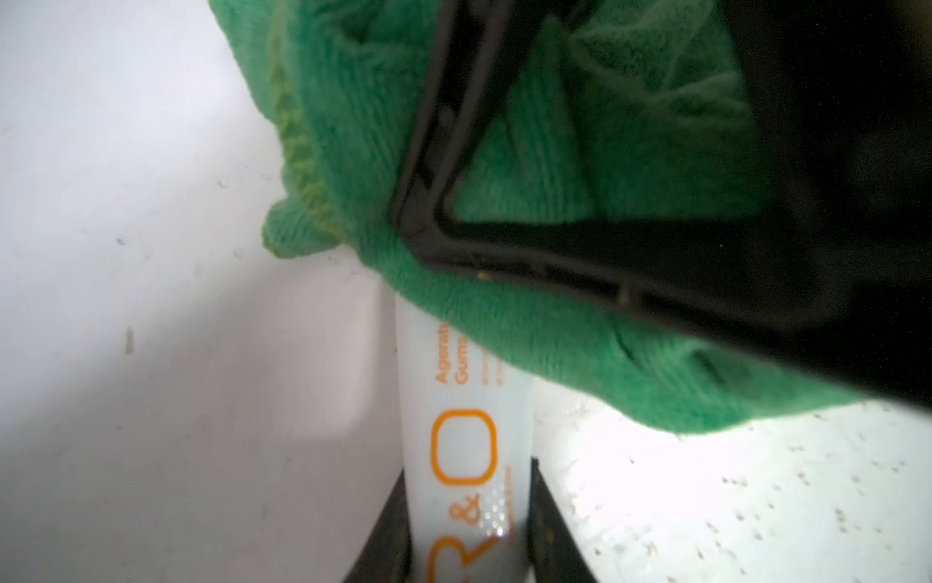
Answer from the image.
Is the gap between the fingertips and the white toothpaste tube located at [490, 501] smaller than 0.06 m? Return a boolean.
True
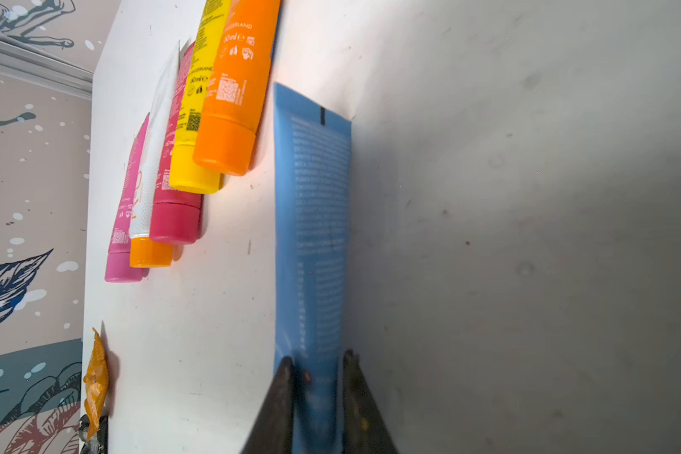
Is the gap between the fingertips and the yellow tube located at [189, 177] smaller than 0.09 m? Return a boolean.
False
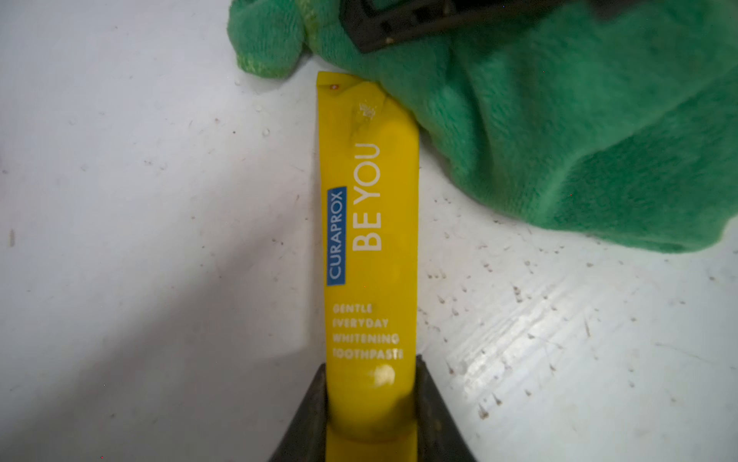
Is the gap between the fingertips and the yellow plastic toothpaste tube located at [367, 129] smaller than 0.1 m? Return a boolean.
True
